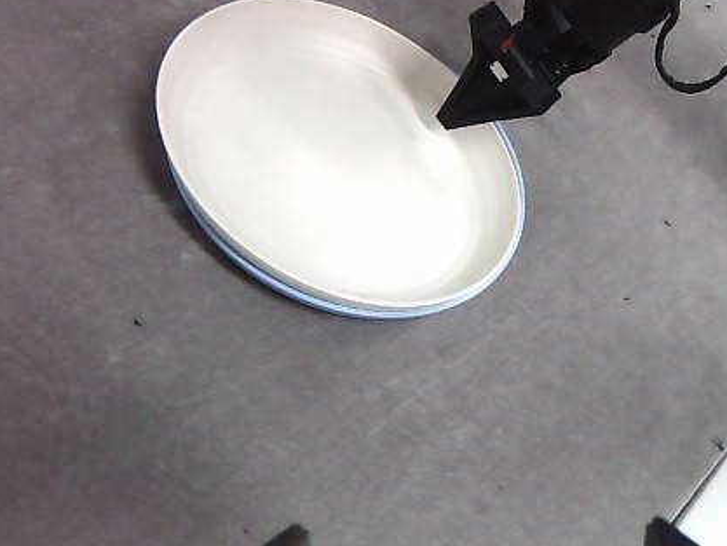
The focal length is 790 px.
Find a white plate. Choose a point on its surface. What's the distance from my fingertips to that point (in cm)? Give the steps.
Where the fingertips would meet: at (486, 545), depth: about 12.3 cm
White plate: at (318, 166), depth: about 44.7 cm
Ahead = object depth - fingertip depth = 44.7 - 12.3 = 32.4 cm
Right of the fingertips: about -9.2 cm
Down from the fingertips: about -13.6 cm
Straight-line distance = sqrt(ahead^2 + right^2 + down^2) = sqrt(32.4^2 + (-9.2)^2 + (-13.6)^2) = 36.3 cm
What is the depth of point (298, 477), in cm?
37.0
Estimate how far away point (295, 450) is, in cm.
37.5
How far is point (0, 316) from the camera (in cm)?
34.7
